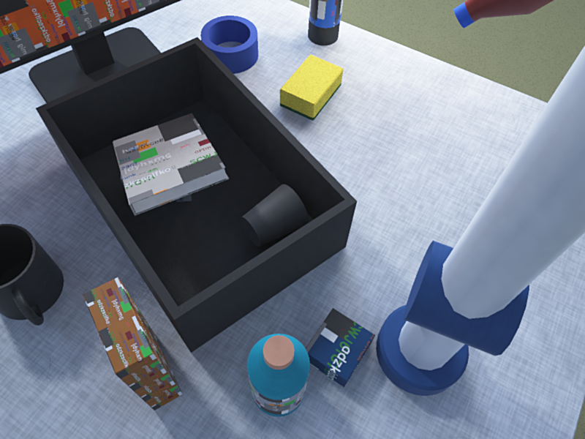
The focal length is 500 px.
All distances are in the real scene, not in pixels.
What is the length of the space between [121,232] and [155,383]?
0.586 feet

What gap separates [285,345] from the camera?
0.483 meters

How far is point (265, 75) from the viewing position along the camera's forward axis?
2.962ft

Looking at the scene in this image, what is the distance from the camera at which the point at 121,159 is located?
0.675 metres

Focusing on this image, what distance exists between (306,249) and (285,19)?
56.6 cm

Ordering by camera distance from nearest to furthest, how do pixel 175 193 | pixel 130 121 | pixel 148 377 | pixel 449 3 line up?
pixel 148 377, pixel 175 193, pixel 130 121, pixel 449 3

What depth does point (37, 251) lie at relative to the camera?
1.992ft

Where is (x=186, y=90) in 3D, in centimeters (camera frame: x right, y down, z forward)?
(-17.5, -21.4, 82.4)

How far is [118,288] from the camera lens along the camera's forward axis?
49.6cm

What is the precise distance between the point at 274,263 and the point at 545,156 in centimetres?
36.6

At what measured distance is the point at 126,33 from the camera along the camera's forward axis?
0.939 m

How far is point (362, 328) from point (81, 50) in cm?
64.8

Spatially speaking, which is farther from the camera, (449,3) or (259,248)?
(449,3)

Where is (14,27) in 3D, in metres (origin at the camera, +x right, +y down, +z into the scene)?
(-0.410, -0.284, 0.734)

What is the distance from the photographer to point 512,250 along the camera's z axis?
0.344m

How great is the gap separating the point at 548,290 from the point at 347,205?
1.055 feet

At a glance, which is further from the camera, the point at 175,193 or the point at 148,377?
the point at 175,193

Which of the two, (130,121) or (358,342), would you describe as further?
(130,121)

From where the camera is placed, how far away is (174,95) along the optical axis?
815mm

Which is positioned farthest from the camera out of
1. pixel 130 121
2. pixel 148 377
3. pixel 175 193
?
pixel 130 121

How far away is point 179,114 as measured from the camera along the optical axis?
0.844 metres

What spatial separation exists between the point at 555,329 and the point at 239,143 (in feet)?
1.761

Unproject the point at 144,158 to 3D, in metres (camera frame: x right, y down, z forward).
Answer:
(-0.199, -0.082, 0.666)
